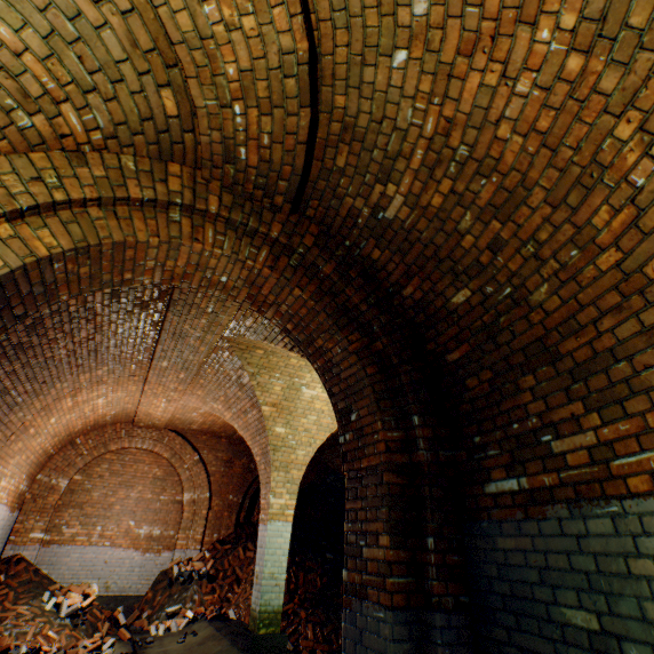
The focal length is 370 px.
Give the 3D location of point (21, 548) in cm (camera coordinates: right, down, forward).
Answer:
(-727, 526, 849)

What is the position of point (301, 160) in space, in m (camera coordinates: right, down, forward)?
(-0.21, -1.34, 3.00)

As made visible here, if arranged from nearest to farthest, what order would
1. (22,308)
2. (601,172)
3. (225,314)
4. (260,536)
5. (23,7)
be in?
(601,172), (23,7), (22,308), (225,314), (260,536)

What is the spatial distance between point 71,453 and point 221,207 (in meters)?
9.91

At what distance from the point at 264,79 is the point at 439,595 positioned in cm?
382

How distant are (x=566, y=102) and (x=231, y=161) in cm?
231

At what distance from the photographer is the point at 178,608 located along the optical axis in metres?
8.30

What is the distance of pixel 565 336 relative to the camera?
2362mm

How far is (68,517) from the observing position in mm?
9469

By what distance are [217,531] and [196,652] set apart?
4.54 metres

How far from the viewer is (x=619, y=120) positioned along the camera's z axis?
1771 millimetres

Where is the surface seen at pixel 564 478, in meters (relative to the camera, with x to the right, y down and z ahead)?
(1.49, 0.96, 2.30)

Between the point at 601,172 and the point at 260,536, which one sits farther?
the point at 260,536

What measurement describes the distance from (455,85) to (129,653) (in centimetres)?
1007

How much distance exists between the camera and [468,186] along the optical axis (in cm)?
261

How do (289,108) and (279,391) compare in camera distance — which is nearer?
(289,108)

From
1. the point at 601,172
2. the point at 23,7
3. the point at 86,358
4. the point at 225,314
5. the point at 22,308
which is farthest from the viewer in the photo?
the point at 86,358

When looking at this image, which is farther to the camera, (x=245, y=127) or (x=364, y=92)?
(x=245, y=127)

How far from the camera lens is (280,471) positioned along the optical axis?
7.00 meters

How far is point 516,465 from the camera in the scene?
8.72 feet

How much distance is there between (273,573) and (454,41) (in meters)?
7.44

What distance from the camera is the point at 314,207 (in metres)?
3.49

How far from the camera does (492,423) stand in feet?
9.60
